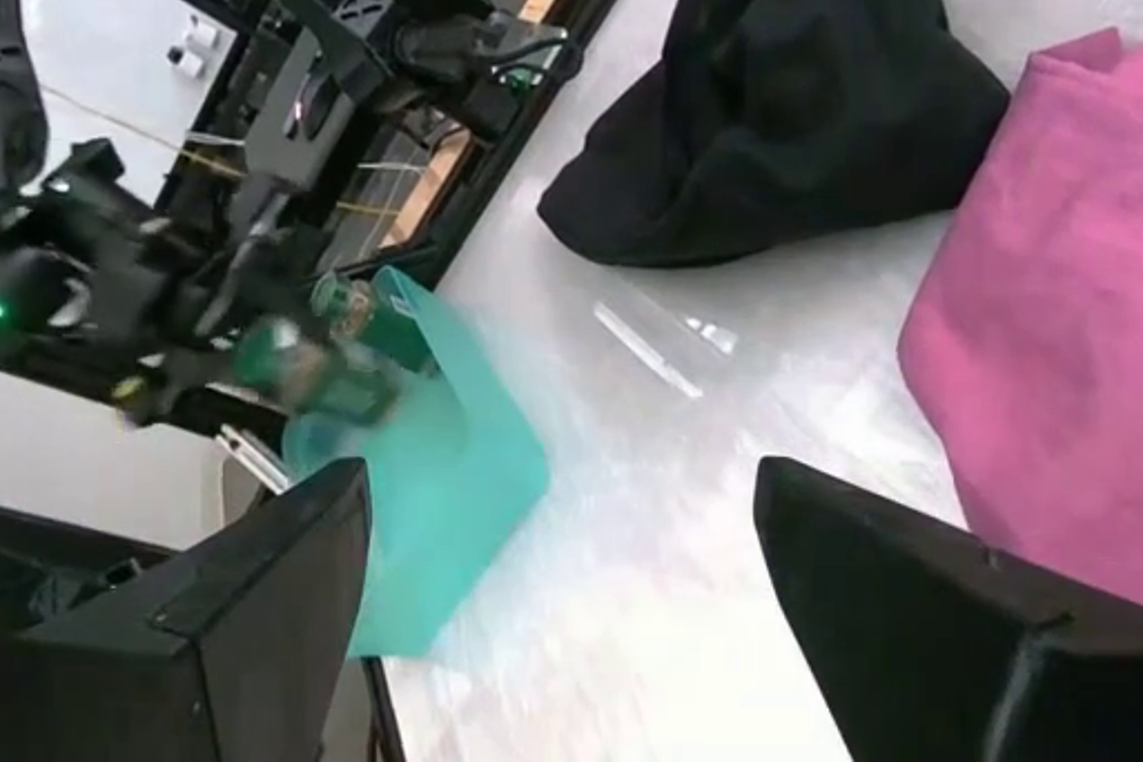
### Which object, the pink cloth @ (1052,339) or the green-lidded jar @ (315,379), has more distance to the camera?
the green-lidded jar

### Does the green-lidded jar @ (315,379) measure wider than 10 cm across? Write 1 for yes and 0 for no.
0

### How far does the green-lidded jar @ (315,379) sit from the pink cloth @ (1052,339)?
about 38.1 cm

